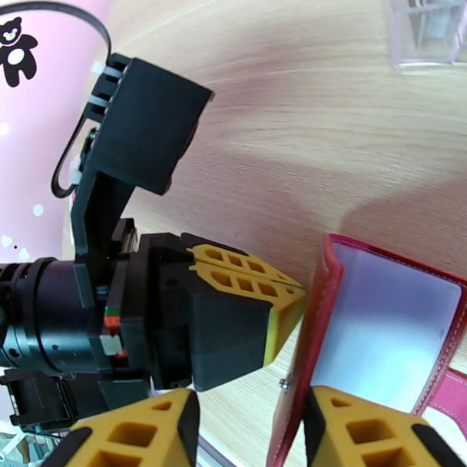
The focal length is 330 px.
the card holder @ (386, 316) from gripper fingertips: 0.077 m.
